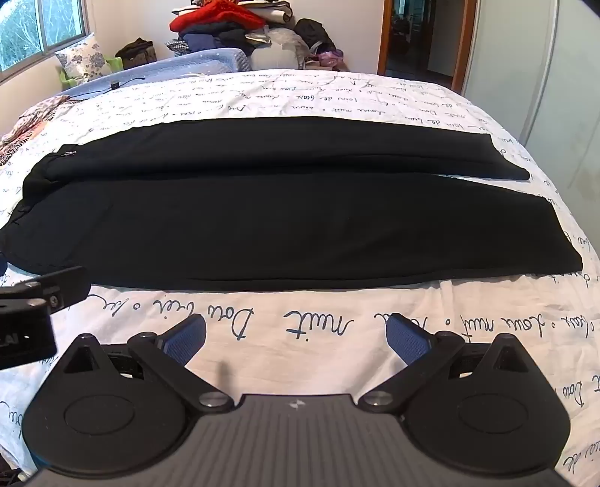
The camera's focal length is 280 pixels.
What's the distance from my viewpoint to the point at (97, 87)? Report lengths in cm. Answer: The depth is 100.5 cm.
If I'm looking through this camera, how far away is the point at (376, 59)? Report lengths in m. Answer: It's about 2.019 m away.
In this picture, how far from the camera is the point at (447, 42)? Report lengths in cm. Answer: That's 255.9 cm.
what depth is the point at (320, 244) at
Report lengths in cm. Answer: 20.2 cm or so.
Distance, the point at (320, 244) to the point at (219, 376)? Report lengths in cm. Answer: 11.3 cm
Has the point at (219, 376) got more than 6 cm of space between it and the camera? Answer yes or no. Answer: yes
